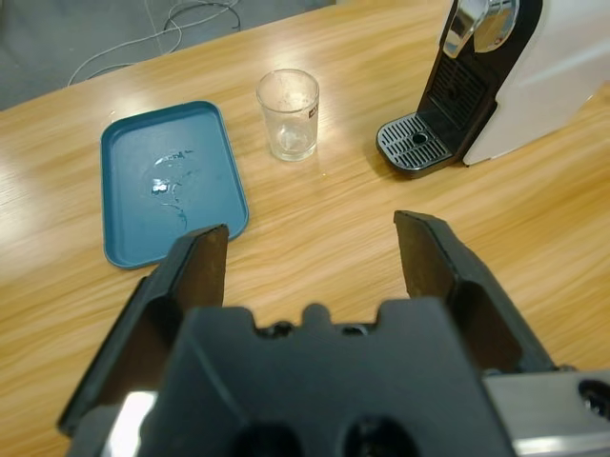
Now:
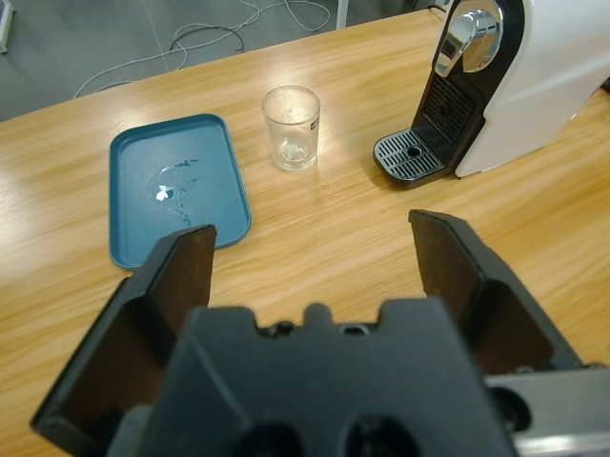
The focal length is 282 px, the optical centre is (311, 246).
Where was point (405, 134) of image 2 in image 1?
[410, 120]
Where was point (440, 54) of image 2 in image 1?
[450, 32]
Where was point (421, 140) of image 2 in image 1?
[428, 126]
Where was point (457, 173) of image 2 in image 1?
[466, 161]
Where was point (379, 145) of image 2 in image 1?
[383, 131]
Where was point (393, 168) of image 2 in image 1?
[397, 156]
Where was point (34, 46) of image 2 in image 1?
[28, 31]
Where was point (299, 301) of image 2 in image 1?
[299, 300]
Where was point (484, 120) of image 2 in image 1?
[496, 104]
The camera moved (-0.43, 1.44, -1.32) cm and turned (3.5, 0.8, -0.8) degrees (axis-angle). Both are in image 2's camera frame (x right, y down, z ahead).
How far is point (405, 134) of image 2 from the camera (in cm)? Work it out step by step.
Same point in image 1: (410, 120)
Lens distortion: small
With the camera's turn undone = (410, 120) rotated by (-3.5, -0.8, 0.8) degrees = (405, 142)
Parallax in y = 142 - 134 = 8 px, too small to triangulate
Depth ≈ 40.1 cm
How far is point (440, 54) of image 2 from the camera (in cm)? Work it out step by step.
Same point in image 1: (450, 32)
Lens distortion: small
With the camera's turn undone = (450, 32) rotated by (-3.5, -0.8, 0.8) degrees = (442, 61)
Parallax in y = 61 - 54 = 7 px, too small to triangulate
Depth ≈ 27.7 cm
